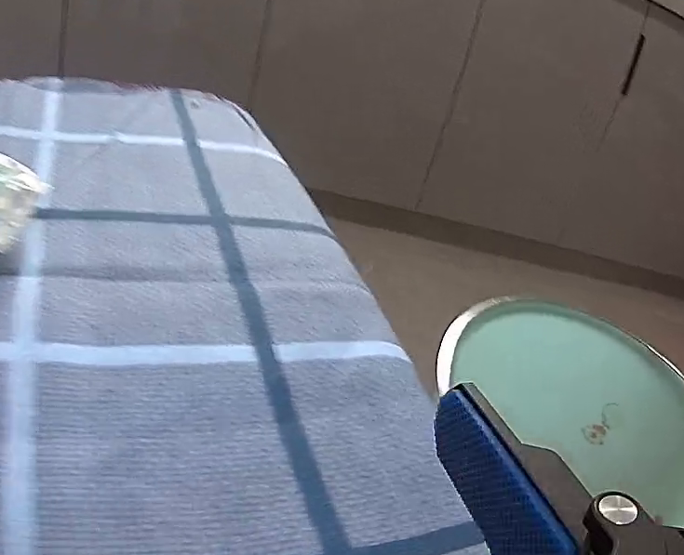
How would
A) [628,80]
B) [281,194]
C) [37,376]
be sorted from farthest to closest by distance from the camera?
[628,80], [281,194], [37,376]

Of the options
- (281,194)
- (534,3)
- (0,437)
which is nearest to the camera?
(0,437)

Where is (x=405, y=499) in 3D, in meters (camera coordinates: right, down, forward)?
(0.028, 0.086, 0.212)

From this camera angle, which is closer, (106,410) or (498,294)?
(106,410)

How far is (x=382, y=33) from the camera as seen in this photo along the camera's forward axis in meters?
1.098

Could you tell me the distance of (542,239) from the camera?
1419 millimetres

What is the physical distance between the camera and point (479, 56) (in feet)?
3.731

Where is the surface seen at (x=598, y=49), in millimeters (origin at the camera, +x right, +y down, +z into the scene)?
(607, -482, 1134)

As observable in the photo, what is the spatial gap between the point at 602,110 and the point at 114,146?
1.192 metres

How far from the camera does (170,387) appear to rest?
224mm

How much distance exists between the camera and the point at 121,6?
1015 mm

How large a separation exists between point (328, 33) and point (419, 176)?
0.386m

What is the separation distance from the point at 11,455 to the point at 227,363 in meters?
0.101

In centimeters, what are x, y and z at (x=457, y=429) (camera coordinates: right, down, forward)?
(2.4, 3.1, 11.3)

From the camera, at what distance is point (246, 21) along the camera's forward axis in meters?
1.064

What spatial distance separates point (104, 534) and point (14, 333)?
103mm

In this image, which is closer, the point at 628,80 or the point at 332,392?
the point at 332,392

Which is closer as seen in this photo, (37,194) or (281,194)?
(37,194)

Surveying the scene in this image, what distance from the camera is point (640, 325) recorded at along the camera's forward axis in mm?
1387

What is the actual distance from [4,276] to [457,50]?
42.76 inches

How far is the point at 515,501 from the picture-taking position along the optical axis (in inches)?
3.49

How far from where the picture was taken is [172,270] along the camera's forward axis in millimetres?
281

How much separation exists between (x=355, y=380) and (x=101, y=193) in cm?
18.7
